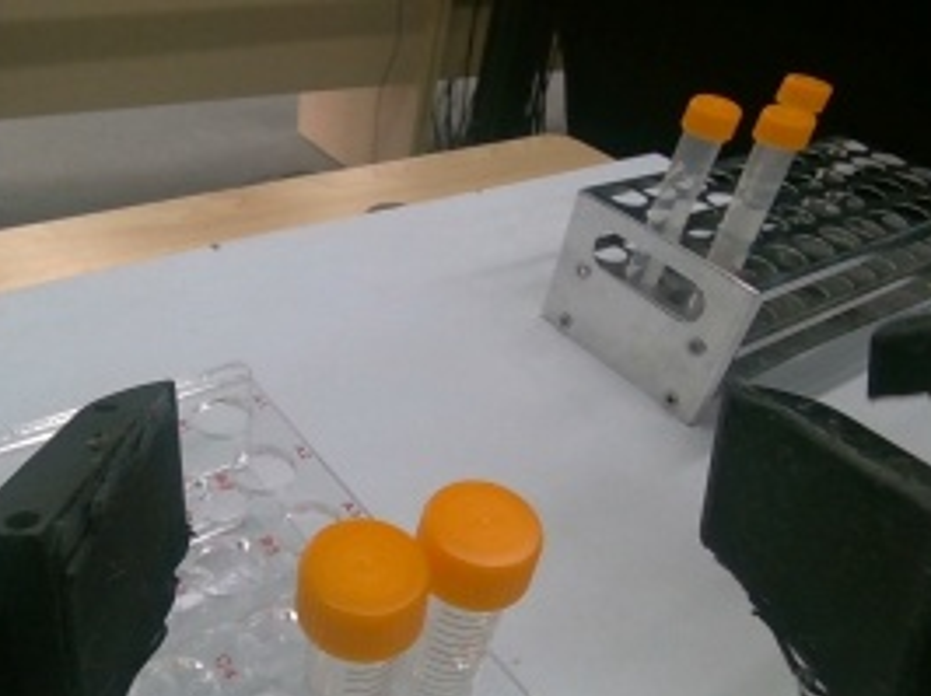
Does moving the orange cap @ column 365, row 571 to where the metal perforated rack @ column 876, row 225 is mean moving it farther from the camera or closer to the camera? Return JSON.
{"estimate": "farther"}
Given that the orange cap @ column 365, row 571 won't move, must the metal perforated rack @ column 876, row 225 go left or right to reach it? Return JSON.
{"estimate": "left"}
With fingers that open to 1.2 inches, is the orange cap @ column 365, row 571 too wide for the gripper to close around it? Return JSON.
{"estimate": false}
To head to the orange cap @ column 365, row 571, should the metal perforated rack @ column 876, row 225 move down or up in the image? Return JSON.
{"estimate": "down"}
